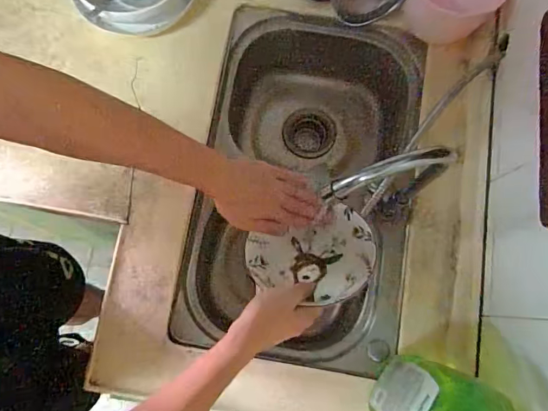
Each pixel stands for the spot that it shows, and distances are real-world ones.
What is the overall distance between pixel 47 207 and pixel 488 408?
2.234 ft

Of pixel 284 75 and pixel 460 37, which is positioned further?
pixel 284 75

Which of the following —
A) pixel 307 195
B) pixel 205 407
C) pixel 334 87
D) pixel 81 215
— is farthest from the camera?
pixel 334 87

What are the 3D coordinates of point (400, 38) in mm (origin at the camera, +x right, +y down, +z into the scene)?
(231, -306, 786)

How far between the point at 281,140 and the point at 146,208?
0.36 metres

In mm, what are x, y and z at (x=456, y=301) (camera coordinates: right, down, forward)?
(288, 152, 676)

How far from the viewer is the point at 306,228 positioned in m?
0.61

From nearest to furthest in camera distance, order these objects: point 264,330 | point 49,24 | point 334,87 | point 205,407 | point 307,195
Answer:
point 205,407 < point 264,330 < point 307,195 < point 49,24 < point 334,87

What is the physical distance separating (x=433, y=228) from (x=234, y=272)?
0.36 m

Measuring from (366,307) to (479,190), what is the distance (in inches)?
10.33

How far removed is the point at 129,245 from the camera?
2.191 ft

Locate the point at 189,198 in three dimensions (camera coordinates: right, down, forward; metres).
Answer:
(-0.142, -0.011, 0.701)

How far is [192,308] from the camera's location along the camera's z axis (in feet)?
2.16

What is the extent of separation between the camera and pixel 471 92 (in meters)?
0.69

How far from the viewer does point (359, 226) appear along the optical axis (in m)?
0.59

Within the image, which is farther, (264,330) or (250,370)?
(250,370)

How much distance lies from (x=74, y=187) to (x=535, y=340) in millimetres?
686

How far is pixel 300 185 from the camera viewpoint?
0.60 m

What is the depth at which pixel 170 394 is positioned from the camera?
405 mm

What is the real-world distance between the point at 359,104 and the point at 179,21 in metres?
0.39

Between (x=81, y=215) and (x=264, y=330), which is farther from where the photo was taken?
(x=81, y=215)

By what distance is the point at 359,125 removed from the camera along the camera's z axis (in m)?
0.89

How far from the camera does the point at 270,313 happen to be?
50.7 cm
